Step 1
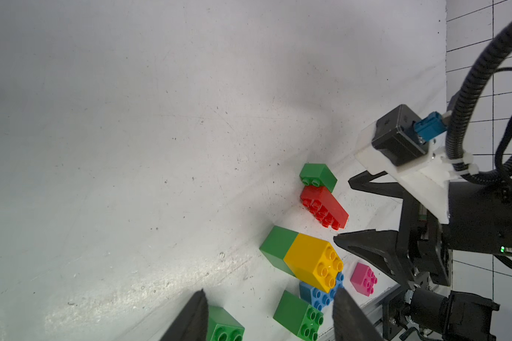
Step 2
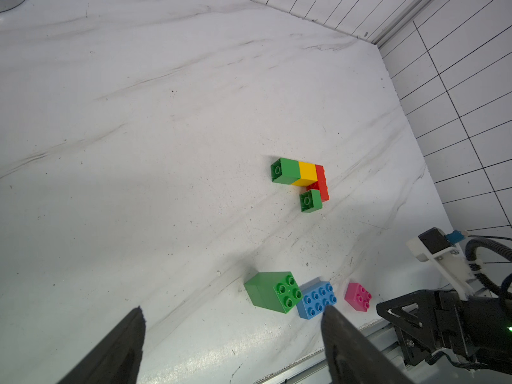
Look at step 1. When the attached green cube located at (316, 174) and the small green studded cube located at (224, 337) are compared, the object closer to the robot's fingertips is the small green studded cube.
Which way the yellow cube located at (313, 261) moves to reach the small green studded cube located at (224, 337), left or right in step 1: left.
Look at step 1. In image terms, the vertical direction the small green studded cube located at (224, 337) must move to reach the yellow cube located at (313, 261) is up.
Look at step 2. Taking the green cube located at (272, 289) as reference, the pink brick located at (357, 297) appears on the right side in the photo.
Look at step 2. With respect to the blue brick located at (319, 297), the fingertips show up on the left side of the frame.
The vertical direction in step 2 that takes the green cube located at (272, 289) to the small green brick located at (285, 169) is up.
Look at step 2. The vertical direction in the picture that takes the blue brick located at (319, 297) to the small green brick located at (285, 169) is up.
